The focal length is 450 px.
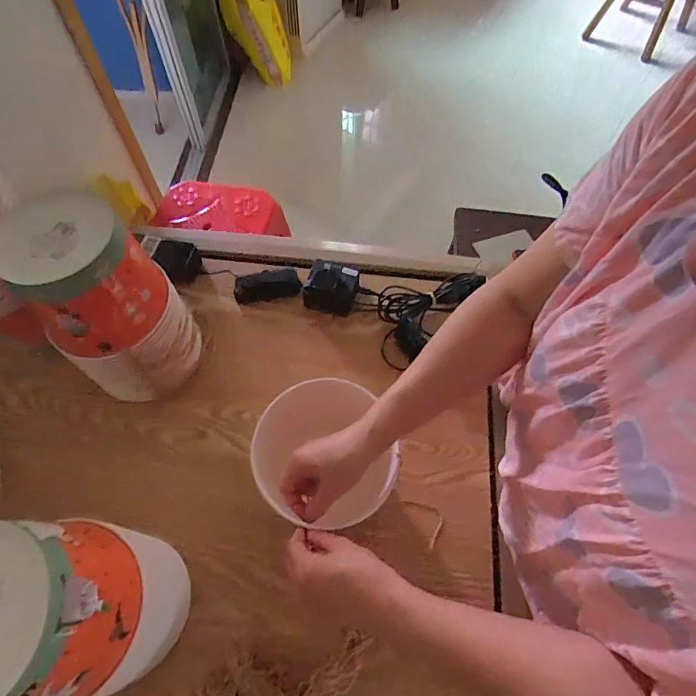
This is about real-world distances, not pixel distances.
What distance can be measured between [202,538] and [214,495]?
0.06 meters

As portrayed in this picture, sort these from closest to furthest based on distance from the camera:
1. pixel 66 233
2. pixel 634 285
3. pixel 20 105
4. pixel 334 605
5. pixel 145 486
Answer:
pixel 634 285
pixel 66 233
pixel 334 605
pixel 145 486
pixel 20 105

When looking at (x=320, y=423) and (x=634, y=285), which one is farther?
(x=320, y=423)

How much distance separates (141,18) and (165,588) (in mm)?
2475

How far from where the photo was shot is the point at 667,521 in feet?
0.87

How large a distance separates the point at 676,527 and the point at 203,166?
2.23 metres

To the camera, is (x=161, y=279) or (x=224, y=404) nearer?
(x=161, y=279)

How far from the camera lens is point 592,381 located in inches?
12.86

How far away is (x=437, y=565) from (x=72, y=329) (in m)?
0.51

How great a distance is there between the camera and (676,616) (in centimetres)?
26.4

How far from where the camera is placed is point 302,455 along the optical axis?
18.52 inches

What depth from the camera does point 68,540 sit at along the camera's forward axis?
0.36m

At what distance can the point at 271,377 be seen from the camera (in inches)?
27.45

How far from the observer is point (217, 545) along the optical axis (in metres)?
0.59

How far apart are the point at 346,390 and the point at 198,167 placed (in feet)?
6.24

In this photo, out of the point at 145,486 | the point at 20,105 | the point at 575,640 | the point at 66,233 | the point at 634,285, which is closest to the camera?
the point at 634,285

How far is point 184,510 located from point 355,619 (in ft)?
0.84

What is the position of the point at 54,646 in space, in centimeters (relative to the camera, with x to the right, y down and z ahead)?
(-20.5, 20.8, 31.3)

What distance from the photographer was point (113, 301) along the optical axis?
0.48 metres

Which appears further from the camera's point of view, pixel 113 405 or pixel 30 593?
pixel 113 405

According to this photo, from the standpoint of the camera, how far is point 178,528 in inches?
23.27

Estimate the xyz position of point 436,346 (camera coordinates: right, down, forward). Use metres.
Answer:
(0.089, -0.002, 0.463)

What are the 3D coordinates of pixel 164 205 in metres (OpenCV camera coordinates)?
(-0.479, -0.370, 1.136)
